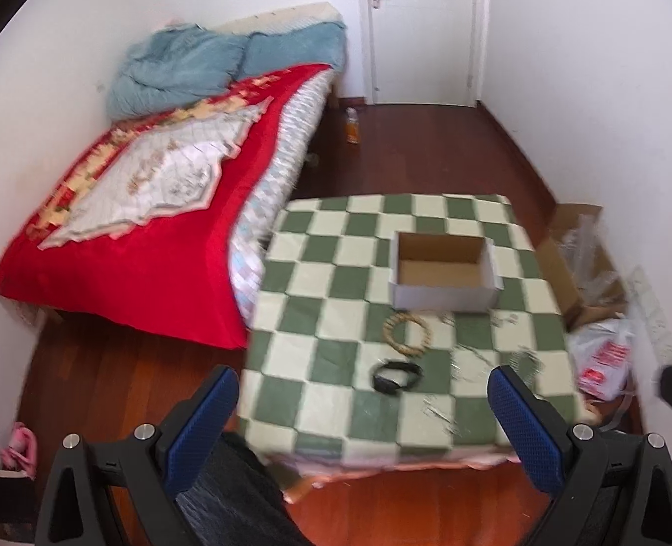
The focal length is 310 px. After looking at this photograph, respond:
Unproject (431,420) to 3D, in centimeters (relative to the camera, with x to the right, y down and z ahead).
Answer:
(13.3, 21.1, 38.3)

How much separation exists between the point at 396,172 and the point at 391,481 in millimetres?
1405

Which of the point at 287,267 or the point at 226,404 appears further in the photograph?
the point at 287,267

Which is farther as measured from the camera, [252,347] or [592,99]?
[592,99]

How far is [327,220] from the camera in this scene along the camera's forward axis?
67.2cm

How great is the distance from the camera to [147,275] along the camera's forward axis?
2.105 feet

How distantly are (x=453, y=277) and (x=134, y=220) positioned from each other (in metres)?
0.817

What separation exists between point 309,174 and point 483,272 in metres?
1.272

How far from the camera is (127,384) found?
91.4cm

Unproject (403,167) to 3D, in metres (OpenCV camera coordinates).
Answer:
(0.360, -0.574, 1.548)

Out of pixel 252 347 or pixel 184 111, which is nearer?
pixel 252 347

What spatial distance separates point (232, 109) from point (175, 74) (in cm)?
74.0

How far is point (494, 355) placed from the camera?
16.84 inches

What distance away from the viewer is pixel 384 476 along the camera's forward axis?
2.186 ft

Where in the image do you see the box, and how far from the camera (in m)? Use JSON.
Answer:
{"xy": [445, 272], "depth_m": 0.543}

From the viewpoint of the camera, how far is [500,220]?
0.616 meters

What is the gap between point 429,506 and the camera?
1.940 feet

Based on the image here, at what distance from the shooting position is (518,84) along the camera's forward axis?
133.1 centimetres
